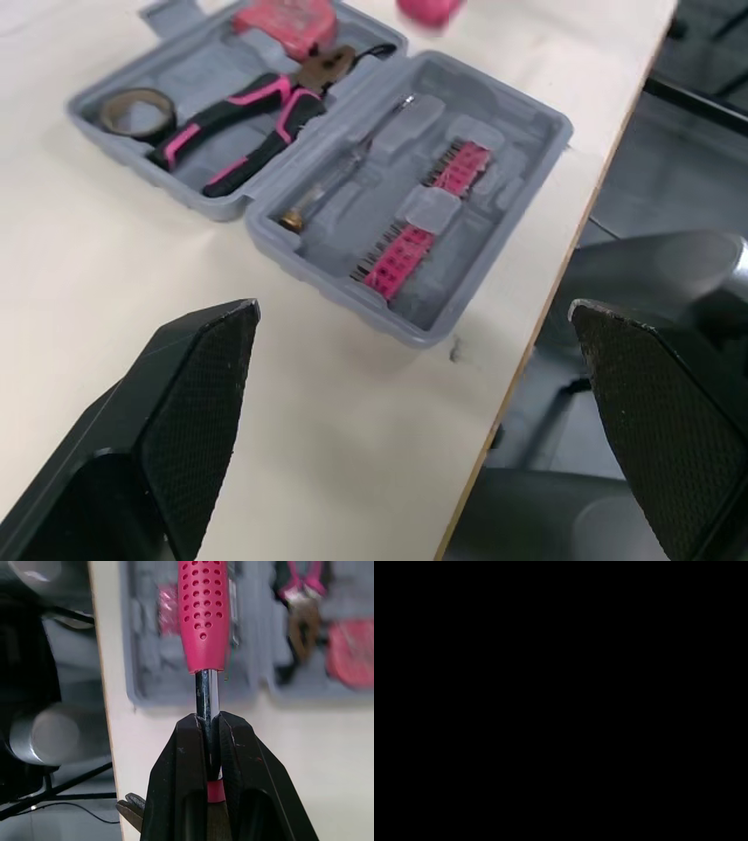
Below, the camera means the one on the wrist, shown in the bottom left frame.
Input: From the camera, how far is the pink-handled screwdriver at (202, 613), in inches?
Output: 3.8
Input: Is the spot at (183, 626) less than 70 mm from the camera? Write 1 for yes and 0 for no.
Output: 0
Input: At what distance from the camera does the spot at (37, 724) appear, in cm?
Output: 30.3
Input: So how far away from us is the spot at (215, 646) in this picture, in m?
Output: 0.096
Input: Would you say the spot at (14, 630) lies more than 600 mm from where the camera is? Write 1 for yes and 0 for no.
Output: 0
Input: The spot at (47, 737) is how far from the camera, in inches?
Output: 12.1
